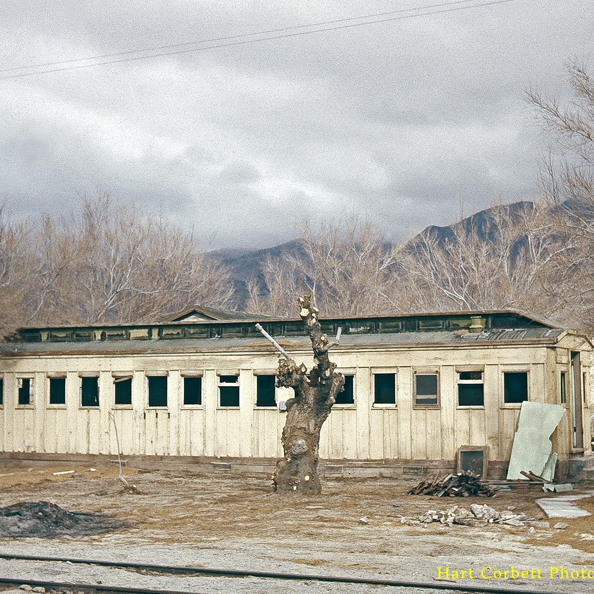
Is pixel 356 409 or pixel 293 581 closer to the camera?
pixel 293 581

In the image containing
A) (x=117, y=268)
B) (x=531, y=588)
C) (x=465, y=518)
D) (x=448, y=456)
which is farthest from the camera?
(x=117, y=268)

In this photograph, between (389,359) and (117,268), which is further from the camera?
(117,268)

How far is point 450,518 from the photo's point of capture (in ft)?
50.6

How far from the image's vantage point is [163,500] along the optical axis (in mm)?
19083

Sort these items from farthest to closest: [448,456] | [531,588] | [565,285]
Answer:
[565,285] > [448,456] > [531,588]

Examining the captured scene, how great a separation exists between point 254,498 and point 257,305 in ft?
190

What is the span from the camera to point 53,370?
2732 centimetres

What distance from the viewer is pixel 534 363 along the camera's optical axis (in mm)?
22015

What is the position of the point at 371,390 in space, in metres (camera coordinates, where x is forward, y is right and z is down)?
(23.60, 1.98, 2.49)

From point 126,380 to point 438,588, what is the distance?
18077 mm

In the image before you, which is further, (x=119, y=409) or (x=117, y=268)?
(x=117, y=268)

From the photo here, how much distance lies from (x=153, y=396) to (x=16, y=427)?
488 cm

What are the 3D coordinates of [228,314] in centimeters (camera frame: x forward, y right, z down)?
(3290, -256, 65)

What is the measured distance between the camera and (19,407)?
1091 inches

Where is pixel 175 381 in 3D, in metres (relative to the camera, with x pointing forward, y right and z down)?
(25.83, -3.55, 2.46)

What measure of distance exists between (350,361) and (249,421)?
3.36m

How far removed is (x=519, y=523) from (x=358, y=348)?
9.21m

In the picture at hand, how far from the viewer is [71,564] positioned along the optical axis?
11474 millimetres

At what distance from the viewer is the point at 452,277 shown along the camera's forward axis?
63657 millimetres

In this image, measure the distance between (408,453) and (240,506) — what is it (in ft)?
21.2

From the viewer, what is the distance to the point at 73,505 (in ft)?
60.1

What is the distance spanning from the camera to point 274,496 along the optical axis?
19.4 metres
